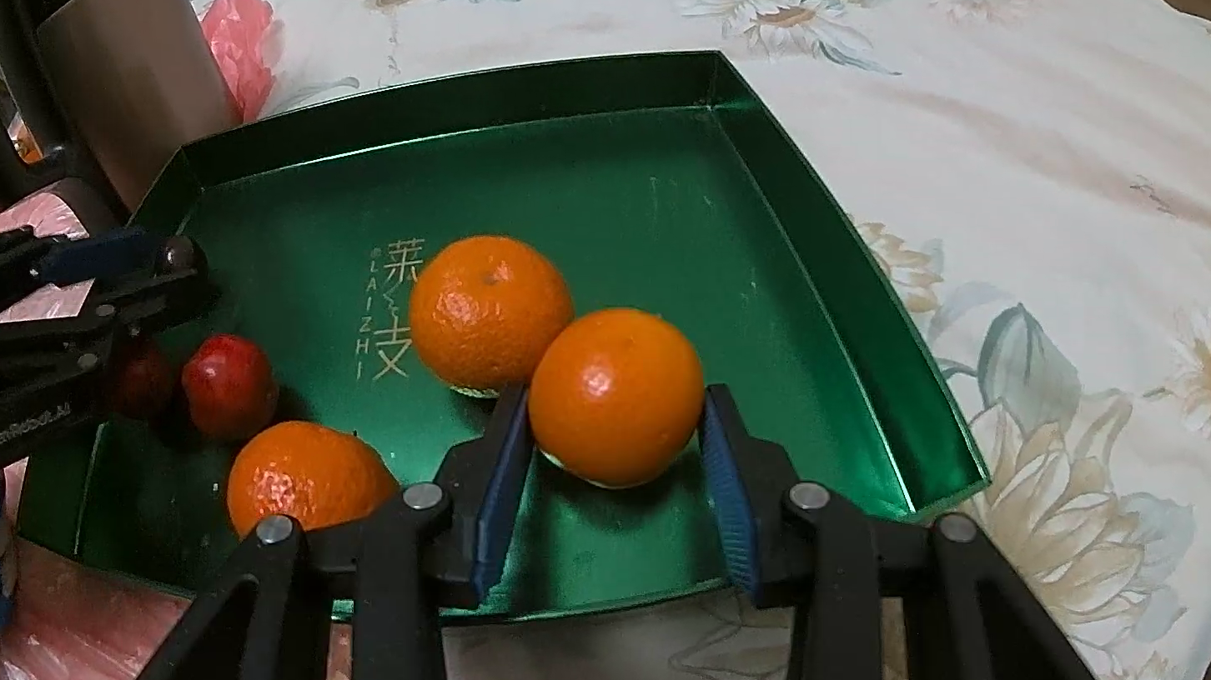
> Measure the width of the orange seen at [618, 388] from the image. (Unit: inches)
1.4
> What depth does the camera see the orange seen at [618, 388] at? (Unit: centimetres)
10.0
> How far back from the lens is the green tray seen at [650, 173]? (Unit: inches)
8.5
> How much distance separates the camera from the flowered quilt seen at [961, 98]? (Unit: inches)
9.6
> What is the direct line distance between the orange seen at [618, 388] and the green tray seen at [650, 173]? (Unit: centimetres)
13.4
